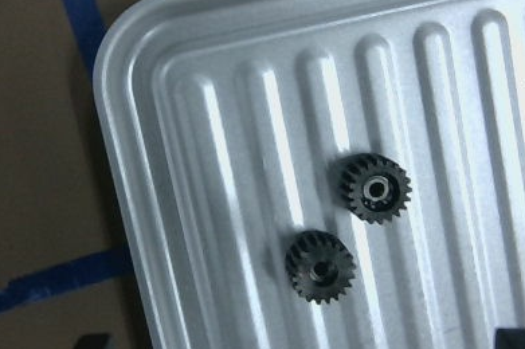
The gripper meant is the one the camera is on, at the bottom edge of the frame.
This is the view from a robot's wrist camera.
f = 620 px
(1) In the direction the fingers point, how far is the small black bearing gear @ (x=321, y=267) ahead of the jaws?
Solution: 4.7 centimetres
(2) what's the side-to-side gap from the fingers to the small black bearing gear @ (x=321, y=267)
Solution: 1.0 centimetres right
